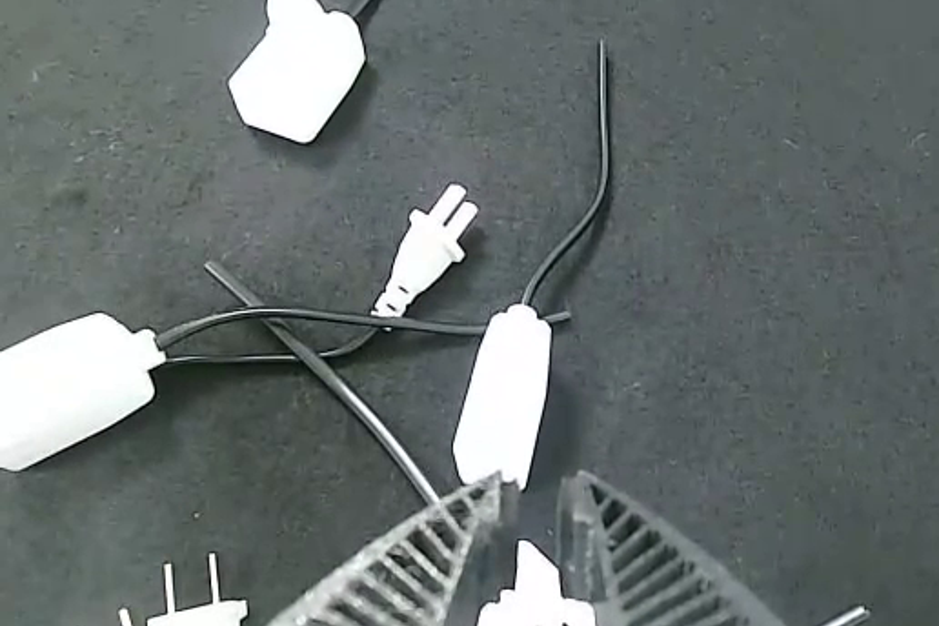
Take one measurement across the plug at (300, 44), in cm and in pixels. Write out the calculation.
Actual span ≈ 3.7 cm
Endpoints: (263, 37), (365, 58)
Span in the image = √((365 − 263)² + (58 − 37)²) = 104 px
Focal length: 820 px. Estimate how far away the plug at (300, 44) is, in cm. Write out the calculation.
Distance = focal length × actual span ÷ span in the image = 820 × 3.7 ÷ 104 = 29.2 cm
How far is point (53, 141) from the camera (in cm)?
30.2
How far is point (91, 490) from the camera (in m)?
0.25
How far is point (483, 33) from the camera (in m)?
0.32
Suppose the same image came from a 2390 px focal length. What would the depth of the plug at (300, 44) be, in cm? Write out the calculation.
Distance = focal length × actual span ÷ span in the image = 2390 × 3.7 ÷ 104 = 85.0 cm
